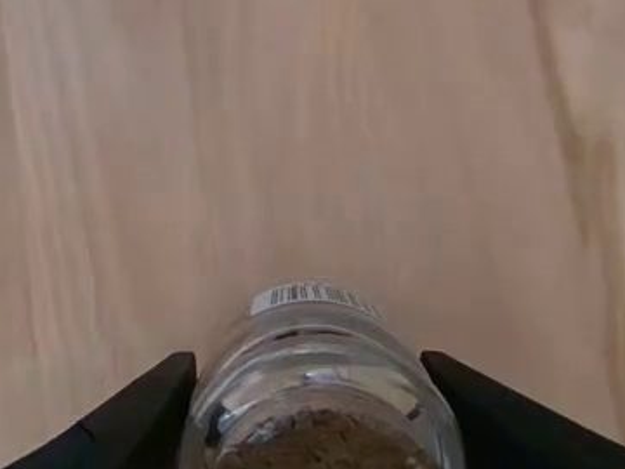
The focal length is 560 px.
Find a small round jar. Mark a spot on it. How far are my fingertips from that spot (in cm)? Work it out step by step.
Where the fingertips would meet: at (305, 387), depth ≈ 11.0 cm
Small round jar: at (323, 454), depth ≈ 7.2 cm
Forward = object depth - fingertip depth = 7.2 - 11.0 = -3.8 cm
Right of the fingertips ≈ -0.1 cm
Down from the fingertips ≈ 0.2 cm
Distance = √(forward² + right² + down²) = √((-3.8)² + (-0.1)² + 0.2²) = 3.8 cm
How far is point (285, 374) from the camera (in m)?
0.08
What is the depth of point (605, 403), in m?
0.14
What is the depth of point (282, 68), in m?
0.14
